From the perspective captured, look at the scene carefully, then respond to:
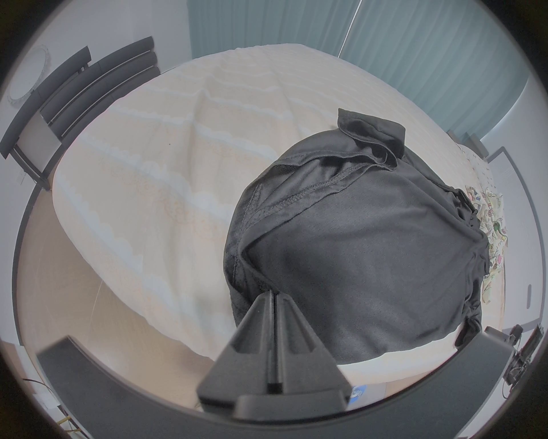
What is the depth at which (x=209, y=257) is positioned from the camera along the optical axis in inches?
3.88

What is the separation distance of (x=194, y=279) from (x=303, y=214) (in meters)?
0.10

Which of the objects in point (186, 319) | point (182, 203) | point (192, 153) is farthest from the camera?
point (192, 153)

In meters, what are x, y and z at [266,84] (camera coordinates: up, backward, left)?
(0.247, -0.213, 0.012)

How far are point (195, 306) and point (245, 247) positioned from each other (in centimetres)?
5.5

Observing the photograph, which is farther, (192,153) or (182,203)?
(192,153)

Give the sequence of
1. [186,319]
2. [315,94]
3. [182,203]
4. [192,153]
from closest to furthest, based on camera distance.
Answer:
[186,319] → [182,203] → [192,153] → [315,94]

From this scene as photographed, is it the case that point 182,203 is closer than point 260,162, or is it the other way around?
point 182,203

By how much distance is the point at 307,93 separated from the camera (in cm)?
22.3

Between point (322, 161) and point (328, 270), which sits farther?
point (322, 161)

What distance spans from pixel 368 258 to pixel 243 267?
10.4cm

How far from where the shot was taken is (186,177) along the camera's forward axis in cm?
11.8

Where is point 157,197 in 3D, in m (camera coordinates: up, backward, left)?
(0.018, -0.104, 0.097)

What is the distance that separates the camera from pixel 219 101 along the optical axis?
17.4 centimetres

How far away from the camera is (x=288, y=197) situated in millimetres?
120

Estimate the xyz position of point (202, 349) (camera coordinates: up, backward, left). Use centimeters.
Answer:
(-9.5, -8.0, 5.2)

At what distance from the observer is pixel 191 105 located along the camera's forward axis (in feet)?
0.53

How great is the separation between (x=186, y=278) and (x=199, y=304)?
0.065 feet

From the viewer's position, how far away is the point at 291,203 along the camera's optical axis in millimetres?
119

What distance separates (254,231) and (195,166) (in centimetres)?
8.4

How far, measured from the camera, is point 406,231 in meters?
0.13

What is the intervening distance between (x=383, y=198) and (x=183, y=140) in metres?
0.23

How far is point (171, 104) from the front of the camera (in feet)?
0.53
